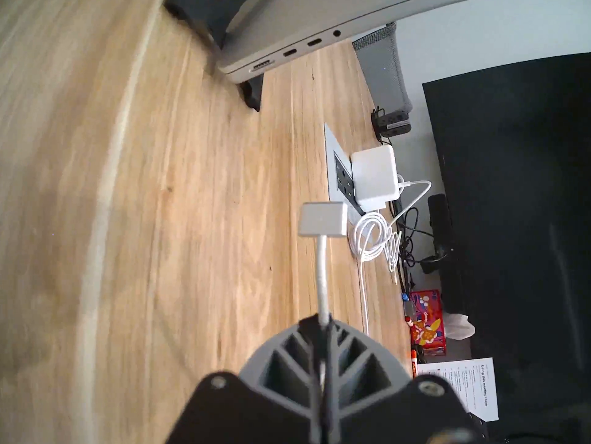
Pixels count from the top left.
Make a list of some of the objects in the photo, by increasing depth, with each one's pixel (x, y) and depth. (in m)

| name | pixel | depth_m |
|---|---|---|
| white power adapter | [376, 183] | 0.496 |
| gray fabric speaker | [376, 52] | 0.953 |
| white paper sheet | [473, 381] | 0.972 |
| red snack box | [427, 331] | 1.065 |

